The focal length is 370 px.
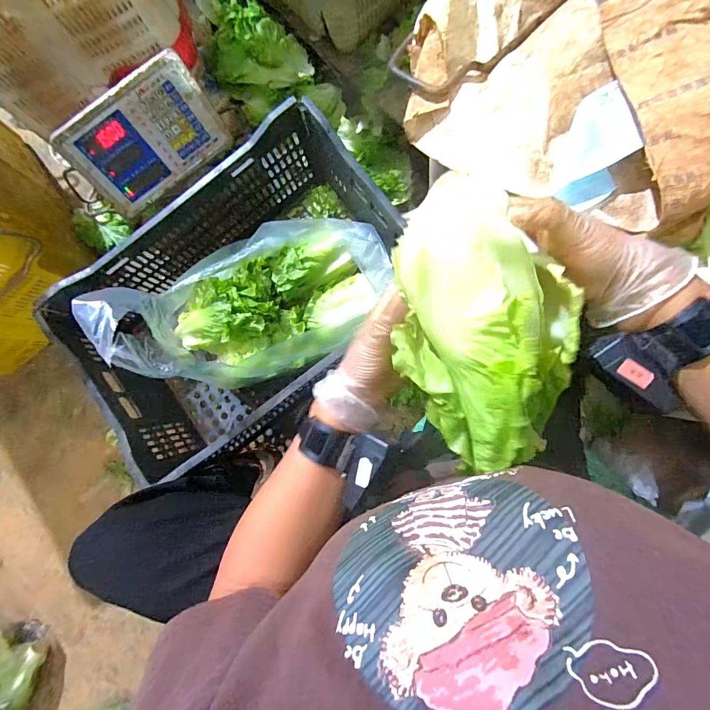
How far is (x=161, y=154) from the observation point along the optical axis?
0.630 metres

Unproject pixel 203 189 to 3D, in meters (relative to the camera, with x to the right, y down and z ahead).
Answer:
(-0.268, -0.291, 0.650)

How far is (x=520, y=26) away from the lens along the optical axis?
1.373 ft

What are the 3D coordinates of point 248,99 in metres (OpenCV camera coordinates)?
(-0.263, -0.629, 0.909)

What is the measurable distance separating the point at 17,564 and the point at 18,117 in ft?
3.485

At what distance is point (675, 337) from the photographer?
26.9cm

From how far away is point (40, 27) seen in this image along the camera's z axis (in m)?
0.641

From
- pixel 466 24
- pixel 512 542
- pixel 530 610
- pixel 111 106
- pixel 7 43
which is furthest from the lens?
pixel 7 43

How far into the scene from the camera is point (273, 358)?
679 millimetres

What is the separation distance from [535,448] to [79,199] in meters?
1.231

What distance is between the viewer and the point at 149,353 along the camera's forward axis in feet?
1.566

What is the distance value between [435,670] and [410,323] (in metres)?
0.199

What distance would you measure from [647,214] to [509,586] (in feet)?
1.172

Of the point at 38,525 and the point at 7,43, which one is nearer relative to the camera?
the point at 7,43

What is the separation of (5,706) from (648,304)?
4.489 ft

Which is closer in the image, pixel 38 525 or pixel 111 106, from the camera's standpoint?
pixel 111 106

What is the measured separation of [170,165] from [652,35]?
2.193 ft

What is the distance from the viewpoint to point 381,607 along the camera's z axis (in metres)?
0.189

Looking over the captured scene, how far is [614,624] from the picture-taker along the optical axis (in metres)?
0.151

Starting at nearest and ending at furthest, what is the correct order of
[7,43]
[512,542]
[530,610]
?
[530,610] < [512,542] < [7,43]

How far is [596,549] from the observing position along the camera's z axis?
173mm

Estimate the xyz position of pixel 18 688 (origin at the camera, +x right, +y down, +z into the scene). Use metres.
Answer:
(-0.745, 0.738, 0.816)

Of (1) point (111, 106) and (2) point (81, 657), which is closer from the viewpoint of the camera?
(1) point (111, 106)
